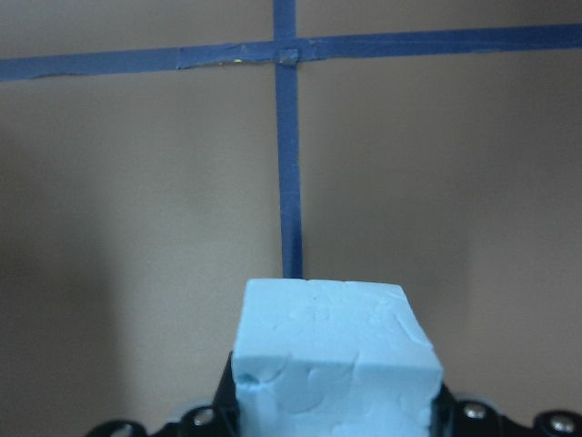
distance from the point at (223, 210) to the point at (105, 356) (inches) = 4.1
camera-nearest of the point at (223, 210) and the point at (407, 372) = point at (407, 372)
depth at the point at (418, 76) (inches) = 7.5
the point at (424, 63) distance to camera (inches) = 7.4
